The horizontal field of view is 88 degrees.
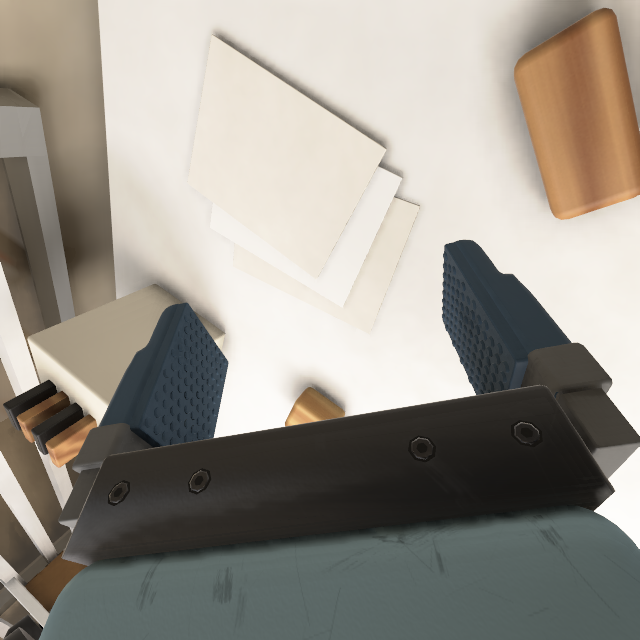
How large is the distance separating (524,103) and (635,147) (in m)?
0.08

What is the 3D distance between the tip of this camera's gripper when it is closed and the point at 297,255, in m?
0.33

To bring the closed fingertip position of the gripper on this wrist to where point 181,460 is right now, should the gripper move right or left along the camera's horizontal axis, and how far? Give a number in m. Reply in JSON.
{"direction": "left", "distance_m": 0.029}

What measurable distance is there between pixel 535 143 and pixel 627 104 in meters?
0.05

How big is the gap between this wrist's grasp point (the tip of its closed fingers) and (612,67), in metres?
0.27

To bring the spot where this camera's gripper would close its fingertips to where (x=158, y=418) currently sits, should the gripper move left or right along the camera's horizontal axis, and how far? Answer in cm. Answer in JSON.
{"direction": "left", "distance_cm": 4.7}

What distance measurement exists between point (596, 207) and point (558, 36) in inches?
4.86

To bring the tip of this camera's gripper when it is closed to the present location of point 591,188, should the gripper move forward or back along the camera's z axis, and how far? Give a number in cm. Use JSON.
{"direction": "forward", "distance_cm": 12.0}

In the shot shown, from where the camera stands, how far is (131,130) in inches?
19.51

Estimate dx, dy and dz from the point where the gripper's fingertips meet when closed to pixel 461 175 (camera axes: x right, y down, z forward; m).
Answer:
(0.138, -0.138, 0.191)

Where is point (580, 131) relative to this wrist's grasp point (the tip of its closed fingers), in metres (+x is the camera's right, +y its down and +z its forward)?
(0.190, -0.134, 0.109)

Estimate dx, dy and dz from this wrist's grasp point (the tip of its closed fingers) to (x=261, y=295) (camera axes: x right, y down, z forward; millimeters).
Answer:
(-93, -35, 390)

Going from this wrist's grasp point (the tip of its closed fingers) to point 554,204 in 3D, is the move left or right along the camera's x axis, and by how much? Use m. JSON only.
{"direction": "right", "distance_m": 0.192}

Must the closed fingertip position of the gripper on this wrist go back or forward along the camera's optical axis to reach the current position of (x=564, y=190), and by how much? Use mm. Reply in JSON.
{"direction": "forward", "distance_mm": 128}

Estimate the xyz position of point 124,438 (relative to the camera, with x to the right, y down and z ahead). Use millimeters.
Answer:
(-51, 31, 85)

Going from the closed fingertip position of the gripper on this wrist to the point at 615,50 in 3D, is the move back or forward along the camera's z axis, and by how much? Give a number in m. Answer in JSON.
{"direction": "forward", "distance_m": 0.086}

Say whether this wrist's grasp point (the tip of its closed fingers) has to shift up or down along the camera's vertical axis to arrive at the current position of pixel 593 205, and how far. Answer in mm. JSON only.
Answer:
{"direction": "up", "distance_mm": 86}

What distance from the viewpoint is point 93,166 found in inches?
27.10

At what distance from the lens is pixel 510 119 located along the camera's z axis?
0.29 m

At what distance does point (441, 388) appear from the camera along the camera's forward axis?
442 mm
